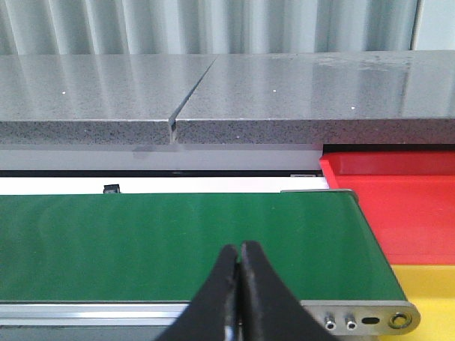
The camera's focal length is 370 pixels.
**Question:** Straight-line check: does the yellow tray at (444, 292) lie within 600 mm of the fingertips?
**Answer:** Yes

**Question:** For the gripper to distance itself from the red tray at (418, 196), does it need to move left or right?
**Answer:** Left

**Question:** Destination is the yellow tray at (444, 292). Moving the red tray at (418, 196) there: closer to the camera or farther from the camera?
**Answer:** Closer

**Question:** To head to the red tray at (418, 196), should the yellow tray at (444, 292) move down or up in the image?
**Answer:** Up

